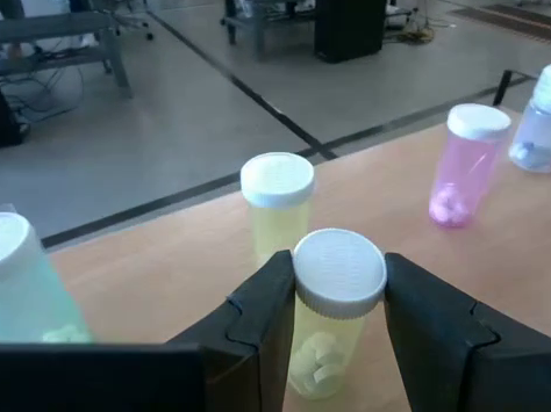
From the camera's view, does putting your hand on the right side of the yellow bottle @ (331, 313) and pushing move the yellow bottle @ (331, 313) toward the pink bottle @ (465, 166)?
no
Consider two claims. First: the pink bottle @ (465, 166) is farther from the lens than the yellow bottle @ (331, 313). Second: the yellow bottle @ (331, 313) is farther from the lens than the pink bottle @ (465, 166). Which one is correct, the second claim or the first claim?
the first claim
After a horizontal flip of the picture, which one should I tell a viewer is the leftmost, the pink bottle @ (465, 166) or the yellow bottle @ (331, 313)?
the pink bottle
